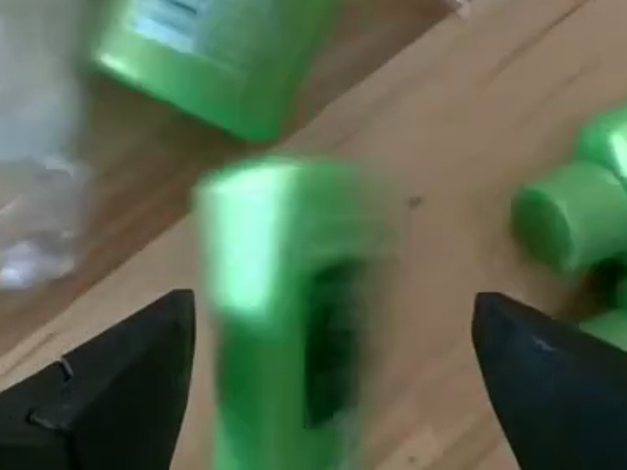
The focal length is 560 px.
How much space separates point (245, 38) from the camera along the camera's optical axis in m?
0.096

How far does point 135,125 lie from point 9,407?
0.228 feet

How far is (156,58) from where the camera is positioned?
0.094 meters

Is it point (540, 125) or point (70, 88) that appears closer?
point (70, 88)

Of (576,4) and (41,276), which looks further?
(576,4)

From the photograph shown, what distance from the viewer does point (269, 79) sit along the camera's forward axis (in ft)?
0.334

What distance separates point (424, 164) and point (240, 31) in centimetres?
5.7

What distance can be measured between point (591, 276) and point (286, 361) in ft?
0.301

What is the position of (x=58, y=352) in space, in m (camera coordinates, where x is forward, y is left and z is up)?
(0.118, 0.056, -0.026)

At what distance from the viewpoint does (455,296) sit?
14.0cm

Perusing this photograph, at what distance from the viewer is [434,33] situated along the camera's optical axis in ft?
0.418

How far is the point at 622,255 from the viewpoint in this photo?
13.5cm

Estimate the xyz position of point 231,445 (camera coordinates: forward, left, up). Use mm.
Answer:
(106, 16, -40)

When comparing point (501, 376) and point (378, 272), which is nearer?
point (501, 376)

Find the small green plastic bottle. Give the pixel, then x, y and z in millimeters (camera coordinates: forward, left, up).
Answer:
[287, 335], at (98, 5, -18)

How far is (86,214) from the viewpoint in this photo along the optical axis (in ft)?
0.376

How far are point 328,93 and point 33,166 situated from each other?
2.52 inches

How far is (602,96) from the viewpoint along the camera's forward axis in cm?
14.1
